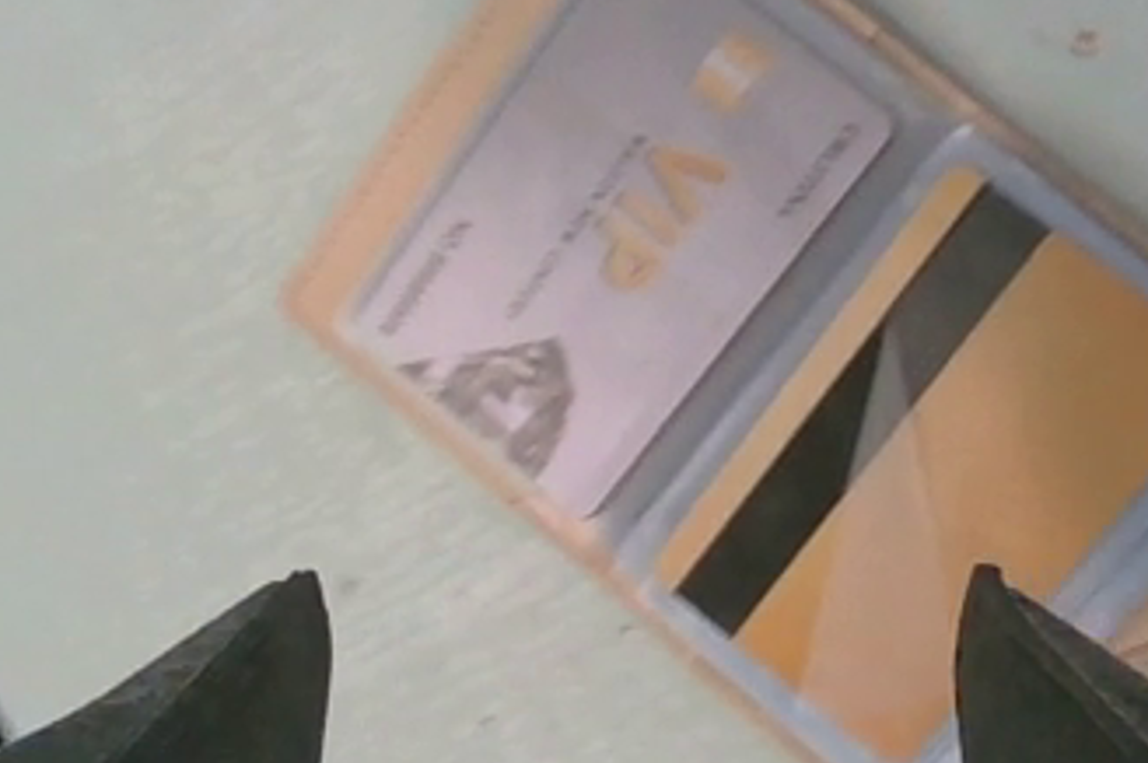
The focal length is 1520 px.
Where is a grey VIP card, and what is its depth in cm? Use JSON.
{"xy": [666, 159], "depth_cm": 24.9}
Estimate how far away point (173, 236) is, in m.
0.29
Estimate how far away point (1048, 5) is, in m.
0.24
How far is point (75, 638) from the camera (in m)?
0.30
